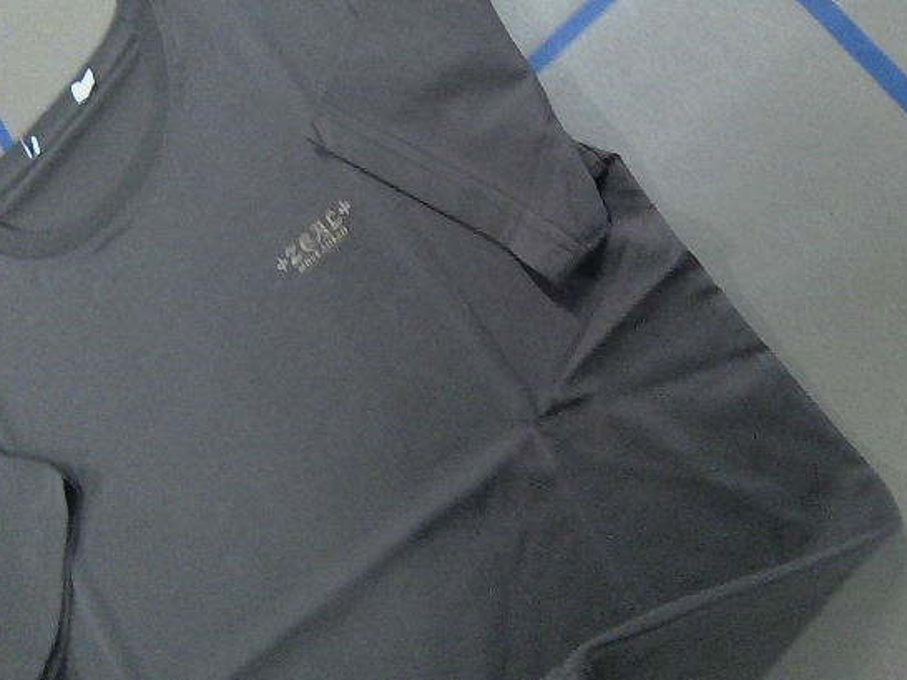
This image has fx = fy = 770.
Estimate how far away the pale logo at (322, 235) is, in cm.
42.8
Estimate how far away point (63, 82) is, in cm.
48.1
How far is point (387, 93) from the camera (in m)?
0.402
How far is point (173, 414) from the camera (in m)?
0.434
